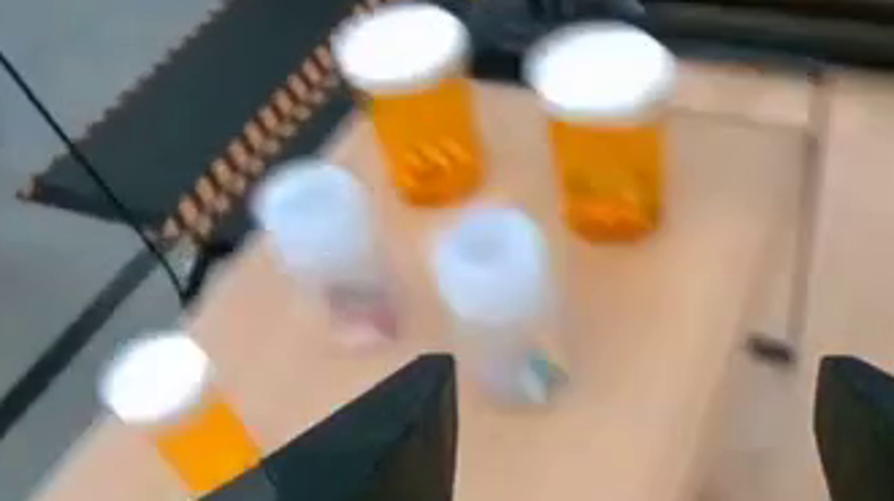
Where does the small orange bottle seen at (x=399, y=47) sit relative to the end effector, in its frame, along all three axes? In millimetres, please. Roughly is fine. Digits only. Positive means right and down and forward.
[-66, -16, 223]
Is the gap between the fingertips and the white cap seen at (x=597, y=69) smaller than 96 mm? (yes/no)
no
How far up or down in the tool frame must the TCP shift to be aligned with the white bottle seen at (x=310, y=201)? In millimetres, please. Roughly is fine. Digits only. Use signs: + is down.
23
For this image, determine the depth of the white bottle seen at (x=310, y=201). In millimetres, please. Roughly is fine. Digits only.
270
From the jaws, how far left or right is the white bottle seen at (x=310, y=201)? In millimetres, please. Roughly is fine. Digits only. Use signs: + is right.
-86
